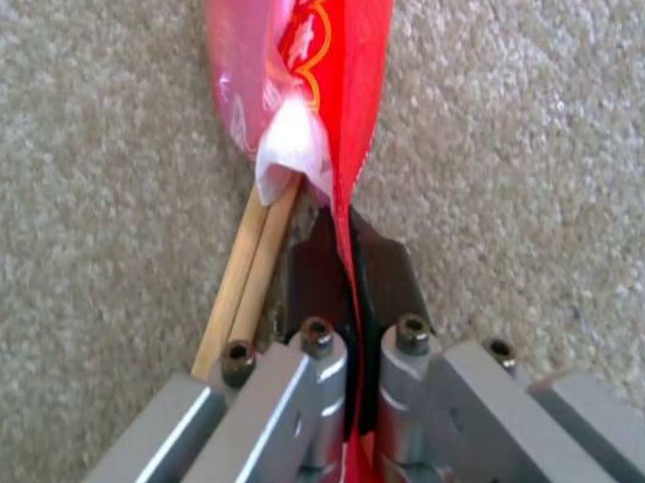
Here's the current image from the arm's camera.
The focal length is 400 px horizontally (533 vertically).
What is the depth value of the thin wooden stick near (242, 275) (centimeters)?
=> 15.5
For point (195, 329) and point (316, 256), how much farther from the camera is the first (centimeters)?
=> 3.5
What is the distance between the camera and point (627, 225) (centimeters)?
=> 16.2
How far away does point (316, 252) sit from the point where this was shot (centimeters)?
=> 12.4
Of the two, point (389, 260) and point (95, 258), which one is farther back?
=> point (95, 258)
